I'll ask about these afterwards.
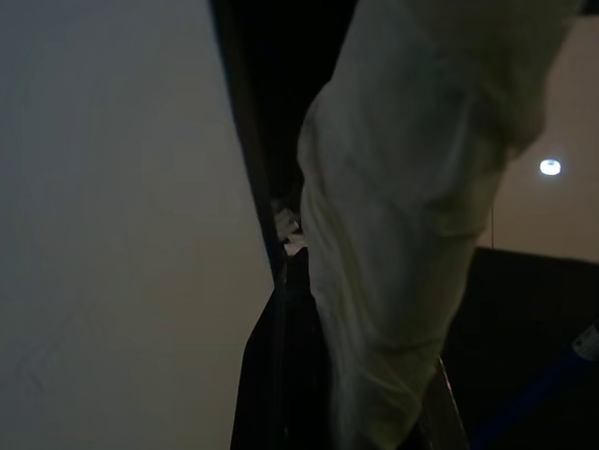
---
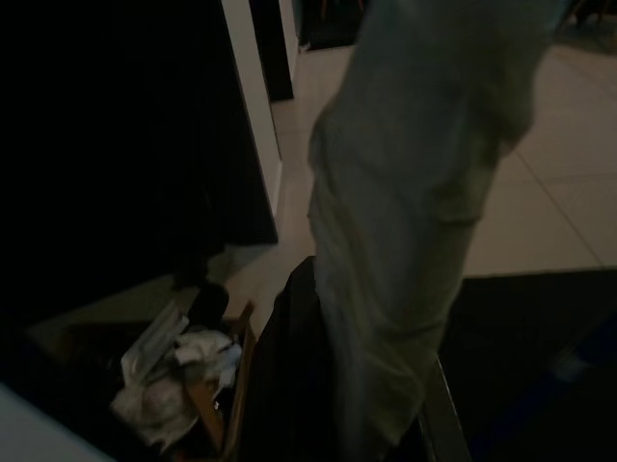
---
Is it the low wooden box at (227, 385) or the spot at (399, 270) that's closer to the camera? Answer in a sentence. The closer one is the spot at (399, 270).
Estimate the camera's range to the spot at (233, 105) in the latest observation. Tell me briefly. About 90.4 cm.
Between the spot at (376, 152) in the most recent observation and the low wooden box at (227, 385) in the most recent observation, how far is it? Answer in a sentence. I'd say 77.0 cm.
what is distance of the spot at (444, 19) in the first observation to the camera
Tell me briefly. 5.0 cm, roughly.
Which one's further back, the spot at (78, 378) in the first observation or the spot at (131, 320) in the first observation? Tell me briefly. Looks like the spot at (131, 320) in the first observation.
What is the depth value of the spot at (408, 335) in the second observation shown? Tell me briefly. Roughly 6.0 cm from the viewpoint.
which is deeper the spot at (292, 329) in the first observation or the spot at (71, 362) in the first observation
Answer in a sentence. That would be the spot at (71, 362) in the first observation.
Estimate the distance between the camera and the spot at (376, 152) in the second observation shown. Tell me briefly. 5.3 cm from the camera.
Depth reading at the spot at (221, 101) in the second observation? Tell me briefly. 89.3 cm.
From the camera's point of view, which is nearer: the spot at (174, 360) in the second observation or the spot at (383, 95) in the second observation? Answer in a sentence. The nearer one is the spot at (383, 95) in the second observation.
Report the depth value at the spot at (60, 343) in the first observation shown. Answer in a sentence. I'd estimate 26.0 cm.
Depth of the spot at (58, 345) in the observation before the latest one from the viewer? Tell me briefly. About 25.9 cm from the camera.
